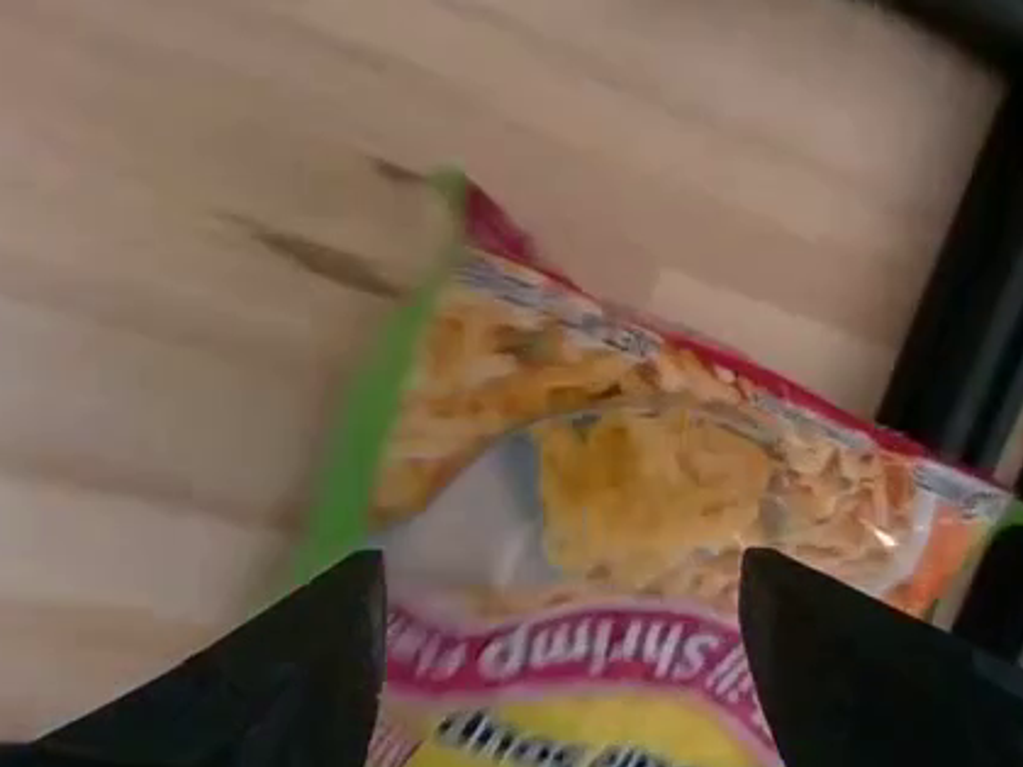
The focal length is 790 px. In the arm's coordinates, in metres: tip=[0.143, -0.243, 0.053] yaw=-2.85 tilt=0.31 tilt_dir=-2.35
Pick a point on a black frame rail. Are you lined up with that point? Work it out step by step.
Black frame rail: at (992, 317)
Spot straight below the gripper: (521, 527)
Offset right in the picture ~ 0.134 m
Offset up in the picture ~ 0.031 m
Picture right, in the arm's axes = (cos(yaw), sin(yaw)) = (cos(-2.85), sin(-2.85)) = (-0.958, -0.287)
Picture up, in the arm's axes = (-sin(yaw), cos(yaw)) = (0.287, -0.958)
Move = offset right * picture right + offset up * picture up = 0.134 * (-0.958, -0.287) + 0.031 * (0.287, -0.958) = (-0.119, -0.068) m
Target = tip + move = (0.143, -0.243) + (-0.119, -0.068) = (0.024, -0.311) m
Distance to move = sqrt((-0.119)**2 + (-0.068)**2) = 0.137 m
Lined up (within 0.02 m)? 0.137 >= 0.02, so no
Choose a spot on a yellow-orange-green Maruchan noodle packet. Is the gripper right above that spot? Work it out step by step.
Yellow-orange-green Maruchan noodle packet: at (663, 497)
Spot straight below the gripper: (521, 527)
Offset right in the picture ~ 0.024 m
Offset up in the picture ~ 0.003 m
Picture right, in the arm's axes = (cos(yaw), sin(yaw)) = (cos(-2.85), sin(-2.85)) = (-0.958, -0.287)
Picture up, in the arm's axes = (-sin(yaw), cos(yaw)) = (0.287, -0.958)
Move = offset right * picture right + offset up * picture up = 0.024 * (-0.958, -0.287) + 0.003 * (0.287, -0.958) = (-0.022, -0.010) m
Target = tip + move = (0.143, -0.243) + (-0.022, -0.010) = (0.121, -0.253) m
Distance to move = sqrt((-0.022)**2 + (-0.010)**2) = 0.024 m
Lined up (within 0.02 m)? 0.024 >= 0.02, so no
